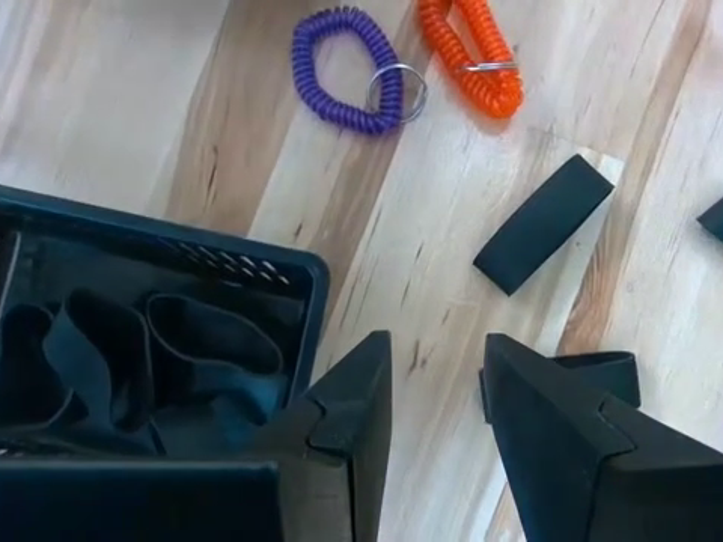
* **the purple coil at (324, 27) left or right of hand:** left
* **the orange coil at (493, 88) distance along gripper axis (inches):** 4
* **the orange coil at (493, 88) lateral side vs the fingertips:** right
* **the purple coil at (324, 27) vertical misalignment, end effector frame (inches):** up: 3
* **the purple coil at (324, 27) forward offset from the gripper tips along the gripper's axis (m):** 0.12
